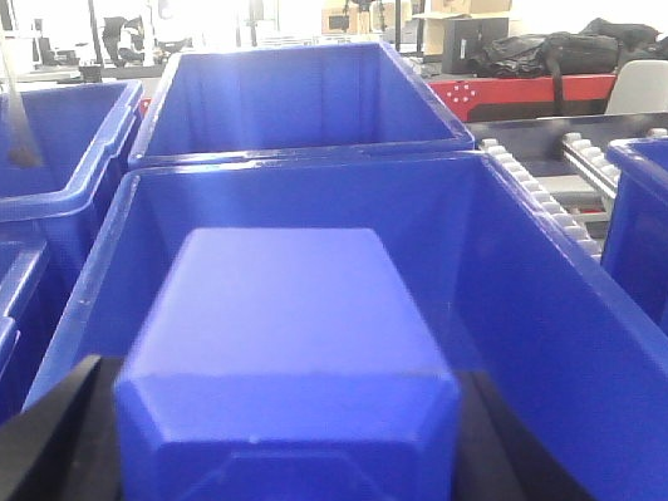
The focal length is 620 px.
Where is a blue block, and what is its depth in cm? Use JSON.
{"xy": [285, 382], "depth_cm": 7.5}
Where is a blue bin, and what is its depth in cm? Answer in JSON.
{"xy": [304, 101], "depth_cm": 100.9}
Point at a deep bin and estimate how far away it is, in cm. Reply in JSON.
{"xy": [516, 307], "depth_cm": 51.0}
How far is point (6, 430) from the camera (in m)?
0.087
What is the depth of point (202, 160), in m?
0.607
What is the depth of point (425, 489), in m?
0.072
